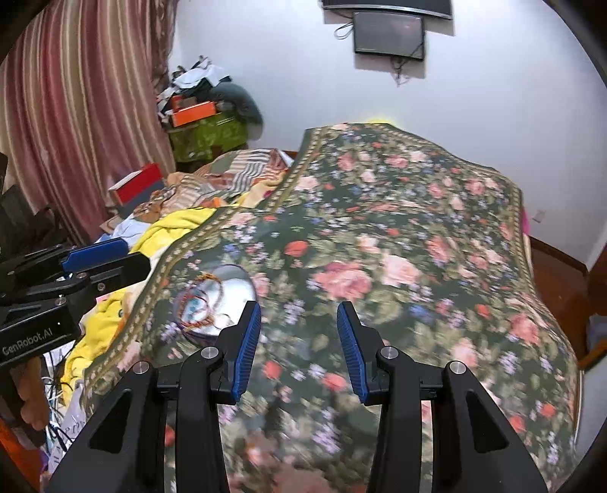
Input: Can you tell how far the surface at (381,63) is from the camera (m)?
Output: 0.945
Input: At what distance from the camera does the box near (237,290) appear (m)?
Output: 0.255
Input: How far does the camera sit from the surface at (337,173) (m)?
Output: 0.573
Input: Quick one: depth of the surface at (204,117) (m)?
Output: 1.241
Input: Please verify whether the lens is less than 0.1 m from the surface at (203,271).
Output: Nope.
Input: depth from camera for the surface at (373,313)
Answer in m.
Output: 0.226
